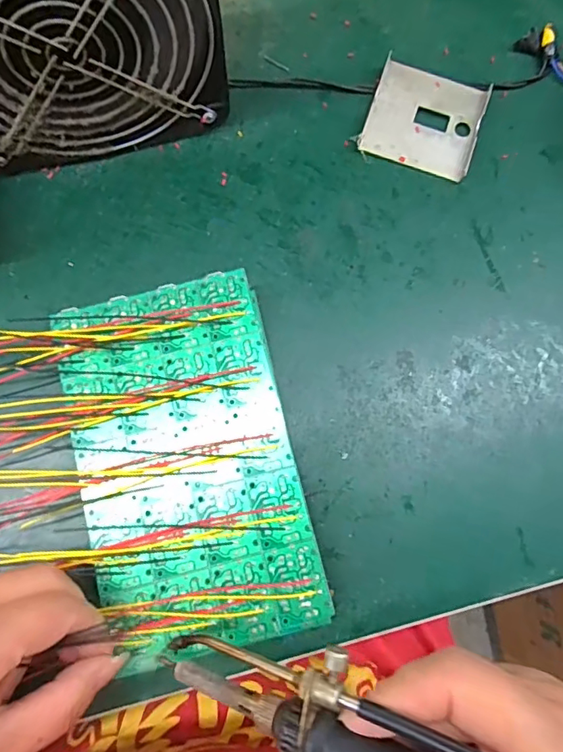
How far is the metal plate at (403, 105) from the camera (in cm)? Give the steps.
Edges: (371, 103), (477, 138)
Actual size ≈ 7.1 cm
Apparent size = √((477 − 371)² + (138 − 103)²) = 112 px
Focal length ≈ 510 px
Distance = focal length × actual size / apparent size = 510 × 7.1 / 112 = 32.3 cm
